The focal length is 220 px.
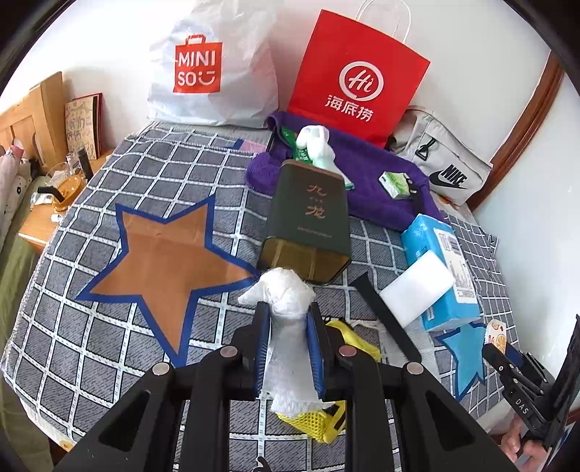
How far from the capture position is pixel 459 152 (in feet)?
1.256

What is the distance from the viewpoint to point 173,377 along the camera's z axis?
0.202ft

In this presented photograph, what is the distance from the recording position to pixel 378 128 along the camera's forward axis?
1.264 ft

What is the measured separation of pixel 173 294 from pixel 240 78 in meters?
0.312

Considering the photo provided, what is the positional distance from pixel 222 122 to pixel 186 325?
33.3 cm

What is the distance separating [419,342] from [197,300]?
258mm

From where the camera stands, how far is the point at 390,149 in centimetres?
46.0

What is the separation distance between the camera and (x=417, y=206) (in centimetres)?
36.6

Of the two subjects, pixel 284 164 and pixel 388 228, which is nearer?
pixel 284 164

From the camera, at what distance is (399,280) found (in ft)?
0.734

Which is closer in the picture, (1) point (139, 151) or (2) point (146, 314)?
(2) point (146, 314)

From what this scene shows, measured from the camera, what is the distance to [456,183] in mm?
433

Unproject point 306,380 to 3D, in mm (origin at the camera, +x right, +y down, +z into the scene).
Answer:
(11, 69, 106)

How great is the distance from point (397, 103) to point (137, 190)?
0.476m

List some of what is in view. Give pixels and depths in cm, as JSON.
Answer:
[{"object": "crumpled white cloth", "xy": [285, 294], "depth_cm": 12.0}, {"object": "dark tin", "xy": [308, 222], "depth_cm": 19.5}, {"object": "purple towel", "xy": [366, 174], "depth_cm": 38.3}, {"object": "yellow pouch", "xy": [319, 418], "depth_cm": 14.2}]

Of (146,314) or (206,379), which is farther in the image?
(146,314)

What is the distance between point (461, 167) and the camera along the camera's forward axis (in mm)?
403

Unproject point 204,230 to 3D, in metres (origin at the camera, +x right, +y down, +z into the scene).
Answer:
(-0.090, -0.024, 0.230)
